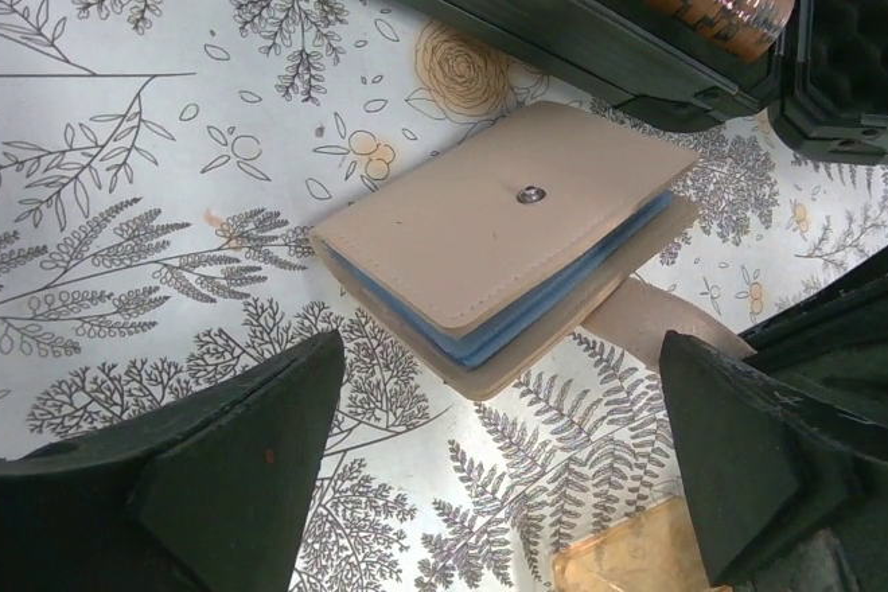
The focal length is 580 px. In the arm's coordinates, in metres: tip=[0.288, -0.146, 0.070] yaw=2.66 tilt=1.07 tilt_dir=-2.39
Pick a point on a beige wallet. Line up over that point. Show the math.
Beige wallet: at (505, 234)
Going straight down, the gripper lands at: (496, 347)
Gap right in the picture ~ 0.003 m
Gap up in the picture ~ 0.030 m
Picture right, in the arm's axes = (cos(yaw), sin(yaw)) = (cos(2.66), sin(2.66)) = (-0.886, 0.463)
Picture up, in the arm's axes = (-sin(yaw), cos(yaw)) = (-0.463, -0.886)
Move = gap right * picture right + gap up * picture up = 0.003 * (-0.886, 0.463) + 0.030 * (-0.463, -0.886) = (-0.017, -0.025) m
Goal = tip + move = (0.288, -0.146) + (-0.017, -0.025) = (0.271, -0.171) m
Distance to move = sqrt((-0.017)**2 + (-0.025)**2) = 0.030 m
Lined up before the move (within 0.02 m)? 0.030 >= 0.02, so no
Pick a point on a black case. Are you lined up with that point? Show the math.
Black case: at (572, 27)
Going straight down, the gripper lands at: (496, 347)
Gap right in the picture ~ 0.036 m
Gap up in the picture ~ 0.104 m
Picture right, in the arm's axes = (cos(yaw), sin(yaw)) = (cos(2.66), sin(2.66)) = (-0.886, 0.463)
Picture up, in the arm's axes = (-sin(yaw), cos(yaw)) = (-0.463, -0.886)
Move = gap right * picture right + gap up * picture up = 0.036 * (-0.886, 0.463) + 0.104 * (-0.463, -0.886) = (-0.080, -0.075) m
Goal = tip + move = (0.288, -0.146) + (-0.080, -0.075) = (0.208, -0.221) m
Distance to move = sqrt((-0.080)**2 + (-0.075)**2) = 0.110 m
Lined up (within 0.02 m)? 0.110 >= 0.02, so no
